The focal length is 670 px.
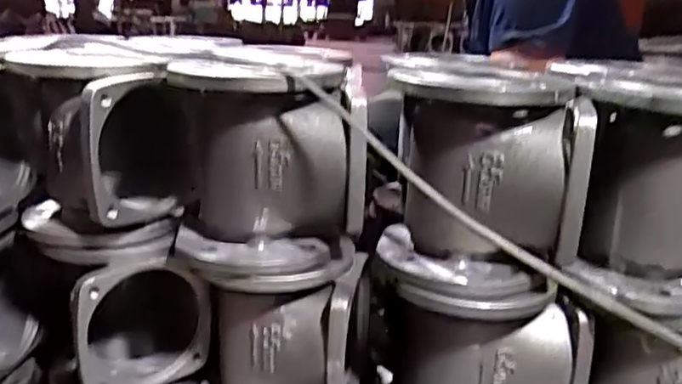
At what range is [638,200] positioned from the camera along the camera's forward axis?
0.616 m

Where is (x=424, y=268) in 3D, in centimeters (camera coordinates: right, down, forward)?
(8.1, 7.4, 64.6)

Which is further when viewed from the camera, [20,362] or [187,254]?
[20,362]

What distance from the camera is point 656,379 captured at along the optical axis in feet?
2.120

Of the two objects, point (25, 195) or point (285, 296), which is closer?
point (285, 296)

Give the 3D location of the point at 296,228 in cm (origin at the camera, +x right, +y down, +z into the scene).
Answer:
(-4.6, 3.8, 68.9)

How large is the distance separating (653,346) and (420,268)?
23.1cm

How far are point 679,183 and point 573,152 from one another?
10.9cm

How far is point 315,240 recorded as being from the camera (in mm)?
690

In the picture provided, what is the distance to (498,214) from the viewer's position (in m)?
0.625

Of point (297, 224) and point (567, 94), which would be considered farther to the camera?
point (297, 224)

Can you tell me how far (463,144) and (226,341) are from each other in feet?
1.070

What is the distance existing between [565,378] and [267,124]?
15.42 inches

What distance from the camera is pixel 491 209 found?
0.624 meters

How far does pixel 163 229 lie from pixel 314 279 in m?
0.191

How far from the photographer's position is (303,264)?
26.11 inches

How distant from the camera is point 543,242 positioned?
624mm

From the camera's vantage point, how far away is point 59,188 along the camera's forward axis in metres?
0.734

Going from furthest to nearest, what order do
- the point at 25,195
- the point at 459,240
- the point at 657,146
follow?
the point at 25,195 > the point at 459,240 > the point at 657,146

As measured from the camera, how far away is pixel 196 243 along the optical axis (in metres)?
0.686

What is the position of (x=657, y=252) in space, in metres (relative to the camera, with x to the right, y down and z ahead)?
(0.299, 0.057, 0.629)

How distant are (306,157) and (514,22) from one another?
0.712m

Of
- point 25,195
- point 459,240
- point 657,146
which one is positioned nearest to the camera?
point 657,146
